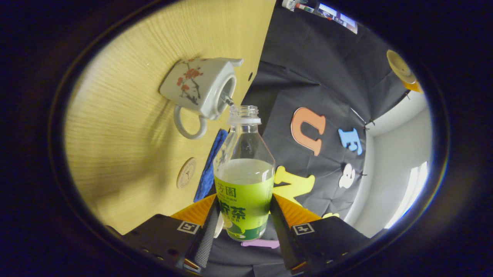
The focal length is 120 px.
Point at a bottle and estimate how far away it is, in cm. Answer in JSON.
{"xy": [243, 164], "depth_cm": 10.3}
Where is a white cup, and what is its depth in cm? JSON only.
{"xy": [199, 82], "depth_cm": 8.9}
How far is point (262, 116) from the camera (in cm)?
74.8
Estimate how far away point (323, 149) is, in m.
0.81
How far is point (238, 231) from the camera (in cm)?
11.1
